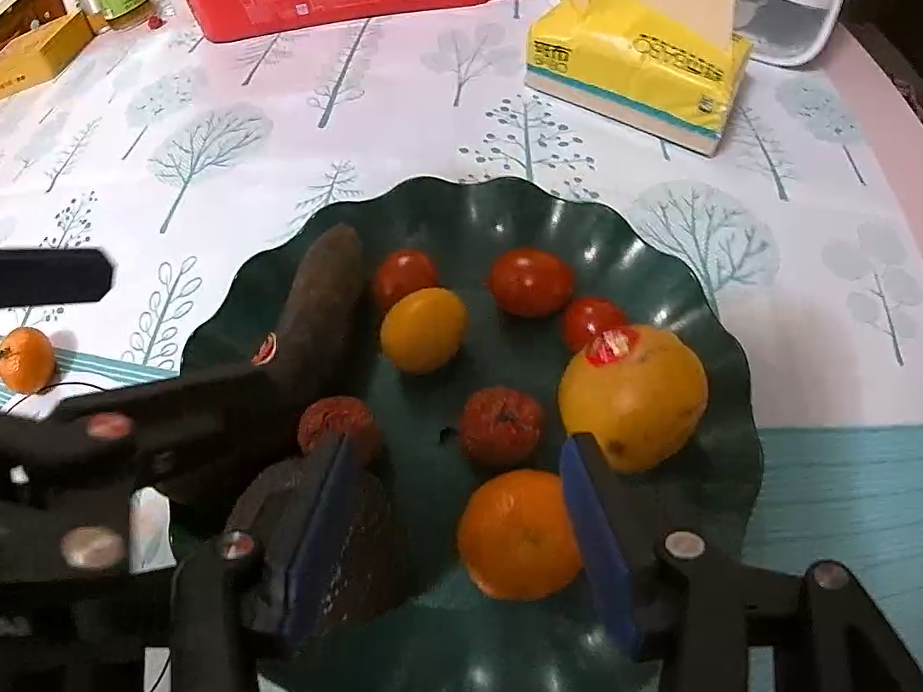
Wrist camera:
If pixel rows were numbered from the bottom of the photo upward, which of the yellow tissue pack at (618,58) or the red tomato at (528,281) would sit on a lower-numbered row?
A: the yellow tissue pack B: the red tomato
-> B
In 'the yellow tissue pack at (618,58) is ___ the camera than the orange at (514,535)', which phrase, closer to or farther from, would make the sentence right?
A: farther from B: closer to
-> A
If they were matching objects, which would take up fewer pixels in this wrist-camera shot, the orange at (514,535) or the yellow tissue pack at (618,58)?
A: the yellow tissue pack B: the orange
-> A
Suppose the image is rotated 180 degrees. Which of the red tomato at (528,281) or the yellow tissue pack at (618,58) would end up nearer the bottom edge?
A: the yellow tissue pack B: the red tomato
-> A
